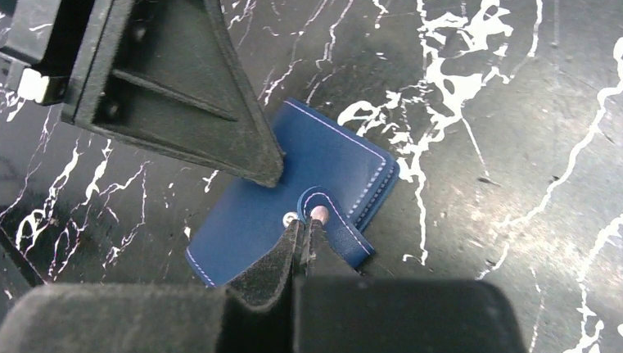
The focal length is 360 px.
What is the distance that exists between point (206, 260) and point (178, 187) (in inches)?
2.58

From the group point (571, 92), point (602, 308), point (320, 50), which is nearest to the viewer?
point (602, 308)

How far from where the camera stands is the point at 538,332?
13.9 centimetres

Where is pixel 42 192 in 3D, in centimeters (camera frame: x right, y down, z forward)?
(-21.2, 1.3, 28.4)

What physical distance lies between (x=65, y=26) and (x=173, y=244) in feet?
0.45

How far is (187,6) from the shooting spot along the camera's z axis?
0.433 feet

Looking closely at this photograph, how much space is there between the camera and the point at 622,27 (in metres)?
0.15

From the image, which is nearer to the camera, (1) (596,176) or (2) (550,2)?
(1) (596,176)

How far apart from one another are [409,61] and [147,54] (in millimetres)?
126

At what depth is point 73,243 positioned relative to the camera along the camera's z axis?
258mm

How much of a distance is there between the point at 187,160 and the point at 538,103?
0.516 ft

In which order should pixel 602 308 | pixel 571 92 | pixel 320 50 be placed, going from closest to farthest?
pixel 602 308
pixel 571 92
pixel 320 50

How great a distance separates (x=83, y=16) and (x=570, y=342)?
0.22m

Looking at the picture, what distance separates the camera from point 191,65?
0.14m

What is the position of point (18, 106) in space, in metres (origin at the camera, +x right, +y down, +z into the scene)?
(-0.261, -0.062, 0.324)

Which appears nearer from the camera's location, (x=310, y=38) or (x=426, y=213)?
(x=426, y=213)

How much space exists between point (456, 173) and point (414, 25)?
8.5 centimetres

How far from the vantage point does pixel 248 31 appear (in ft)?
0.78

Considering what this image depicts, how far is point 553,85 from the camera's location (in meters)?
0.16

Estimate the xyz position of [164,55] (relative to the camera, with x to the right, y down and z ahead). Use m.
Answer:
(-0.055, -0.045, 0.135)

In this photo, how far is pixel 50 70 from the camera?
0.387 ft

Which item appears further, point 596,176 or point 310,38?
point 310,38

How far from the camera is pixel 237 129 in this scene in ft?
0.50
